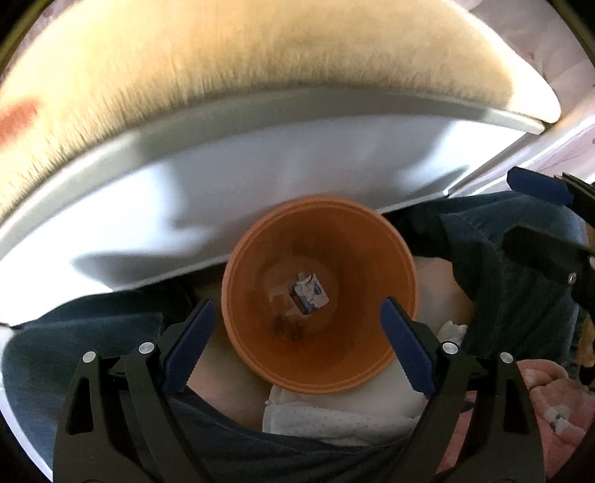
what is distance of the surface at x=235, y=332 to the camera
Use inches. Don't use digits.
Nine inches.

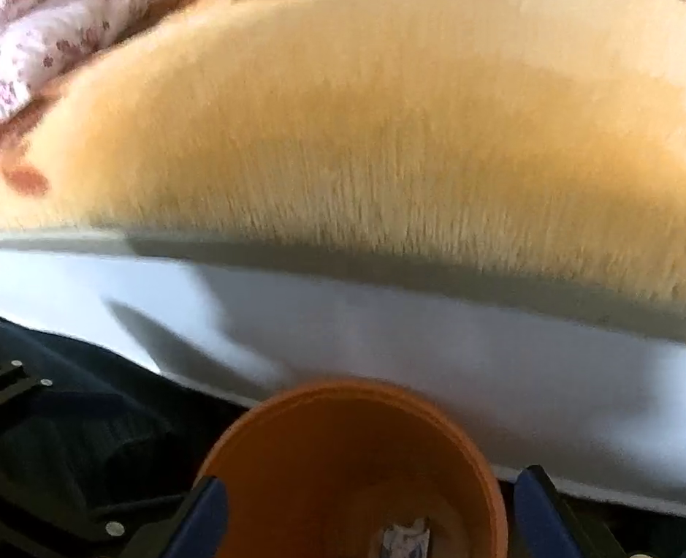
what is distance of the surface at x=660, y=359 to the camera
Use inches. Don't use digits.
Seven inches.

